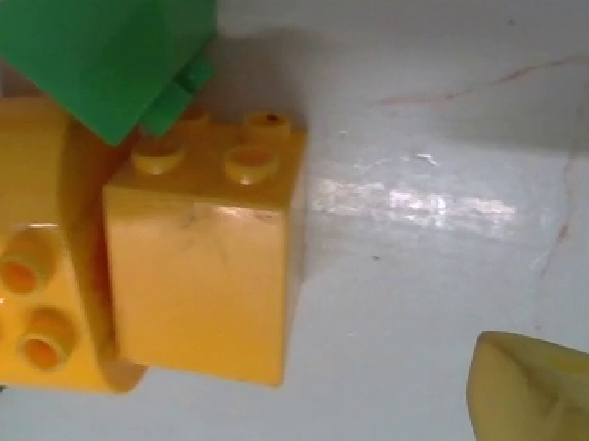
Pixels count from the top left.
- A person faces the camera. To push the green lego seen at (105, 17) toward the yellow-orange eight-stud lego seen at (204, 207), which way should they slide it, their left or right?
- left
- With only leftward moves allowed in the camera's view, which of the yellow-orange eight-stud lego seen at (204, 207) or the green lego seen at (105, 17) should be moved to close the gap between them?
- the yellow-orange eight-stud lego
